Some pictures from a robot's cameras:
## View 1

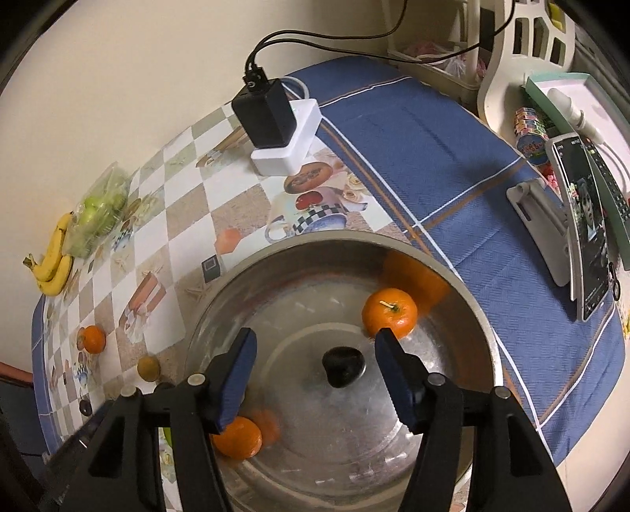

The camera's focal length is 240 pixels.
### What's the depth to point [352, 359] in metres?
Point [352, 359] sits about 0.149 metres away.

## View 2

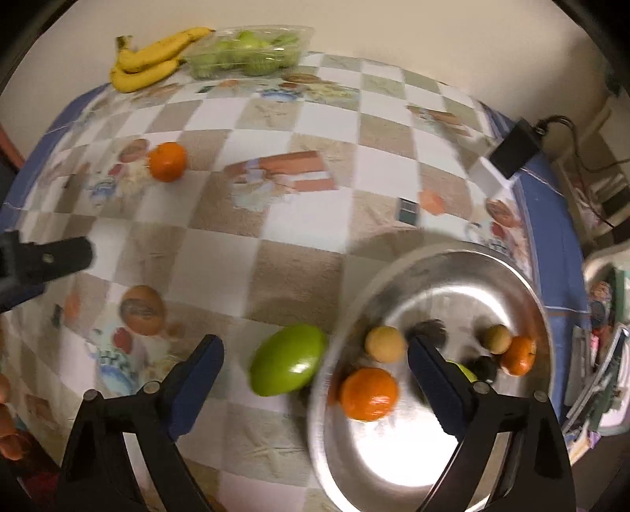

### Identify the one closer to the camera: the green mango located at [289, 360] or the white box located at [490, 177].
It's the green mango.

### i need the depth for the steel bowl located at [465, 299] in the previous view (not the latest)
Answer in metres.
Its depth is about 0.133 metres.

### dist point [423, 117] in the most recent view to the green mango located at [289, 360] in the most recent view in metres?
Approximately 0.319 metres.

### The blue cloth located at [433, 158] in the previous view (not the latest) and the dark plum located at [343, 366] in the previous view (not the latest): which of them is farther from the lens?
The blue cloth lies farther out.

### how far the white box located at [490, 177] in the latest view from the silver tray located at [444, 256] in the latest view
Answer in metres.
Somewhere around 0.145 metres.

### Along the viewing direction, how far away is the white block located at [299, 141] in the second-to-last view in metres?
Its depth is about 0.230 metres.

